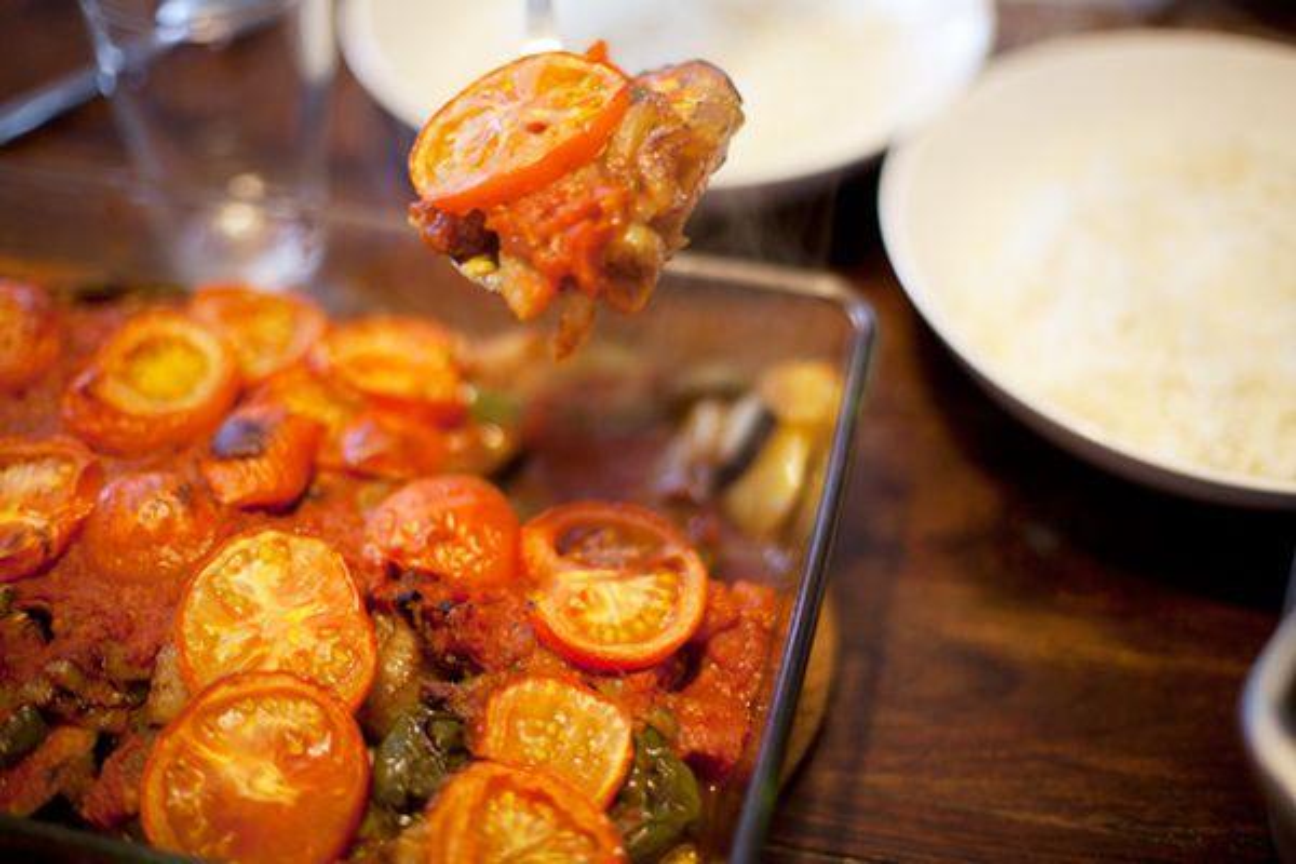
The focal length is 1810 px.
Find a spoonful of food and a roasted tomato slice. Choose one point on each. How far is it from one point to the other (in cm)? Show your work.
Spoonful of food: pixel (569, 173), depth ≈ 42.0 cm
Roasted tomato slice: pixel (517, 130), depth ≈ 41.4 cm
Difference in the image plane ≈ 1.5 cm
Depth difference = 42.0 − 41.4 = 0.6 cm
Total distance = √(difference in the image plane² + depth difference²) = √(1.5² + 0.6²) = 1.6 cm
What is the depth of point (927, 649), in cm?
49.1
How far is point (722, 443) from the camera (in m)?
0.523
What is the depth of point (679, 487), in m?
0.514
